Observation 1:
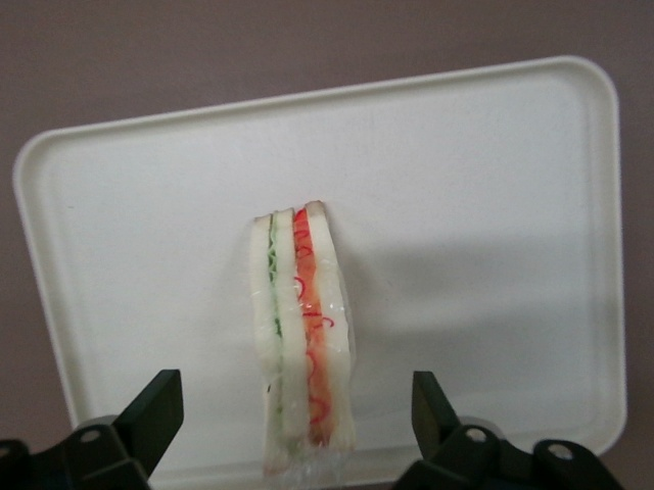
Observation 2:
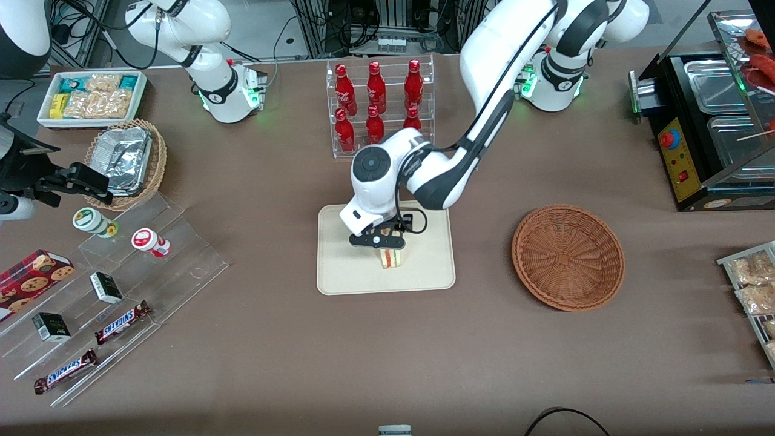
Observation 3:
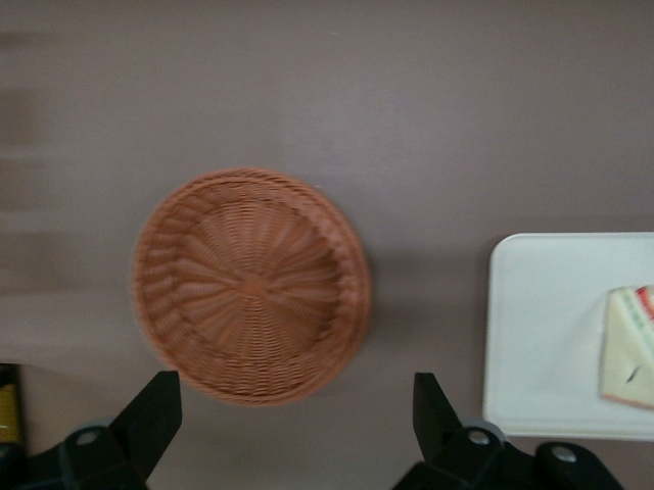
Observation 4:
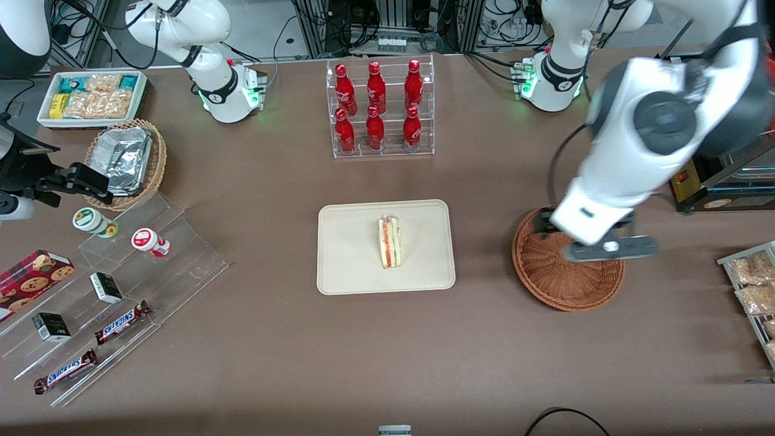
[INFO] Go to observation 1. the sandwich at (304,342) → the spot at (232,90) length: 16.2 centimetres
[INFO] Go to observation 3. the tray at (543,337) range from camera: 50.1 centimetres
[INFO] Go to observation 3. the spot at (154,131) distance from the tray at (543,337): 56.4 centimetres
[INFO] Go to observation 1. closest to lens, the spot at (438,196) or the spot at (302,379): the spot at (302,379)
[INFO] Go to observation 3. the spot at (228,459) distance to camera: 57.3 centimetres
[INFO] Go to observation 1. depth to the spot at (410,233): 25.6 centimetres
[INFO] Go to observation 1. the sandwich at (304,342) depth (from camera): 20.0 centimetres
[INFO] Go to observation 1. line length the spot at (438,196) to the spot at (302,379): 14.0 centimetres
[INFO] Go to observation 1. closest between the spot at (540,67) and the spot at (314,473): the spot at (540,67)
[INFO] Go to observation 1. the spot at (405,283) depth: 26.1 centimetres
